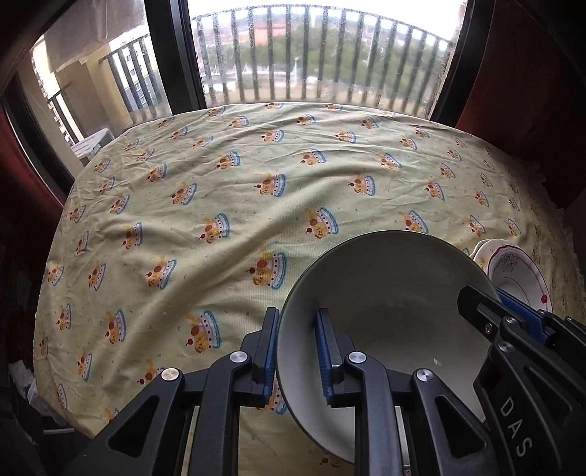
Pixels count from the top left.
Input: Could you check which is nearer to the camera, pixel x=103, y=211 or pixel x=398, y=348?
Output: pixel x=398, y=348
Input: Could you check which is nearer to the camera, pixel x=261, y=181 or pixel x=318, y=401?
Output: pixel x=318, y=401
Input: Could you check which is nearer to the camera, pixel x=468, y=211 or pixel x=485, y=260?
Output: pixel x=485, y=260
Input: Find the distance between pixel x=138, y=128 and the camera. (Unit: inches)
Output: around 13.9 inches
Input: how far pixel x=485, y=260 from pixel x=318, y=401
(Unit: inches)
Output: around 8.7 inches
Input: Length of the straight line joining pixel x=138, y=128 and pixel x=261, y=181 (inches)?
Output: around 14.6 inches
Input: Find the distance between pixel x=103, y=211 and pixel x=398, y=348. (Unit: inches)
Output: around 15.9 inches
